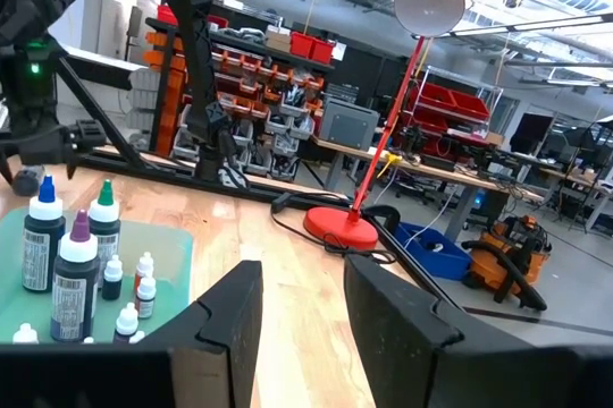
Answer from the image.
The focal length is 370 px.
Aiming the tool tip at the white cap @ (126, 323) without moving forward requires thirteen centimetres left and fifteen centimetres down.
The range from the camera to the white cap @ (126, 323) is thirty-one centimetres.
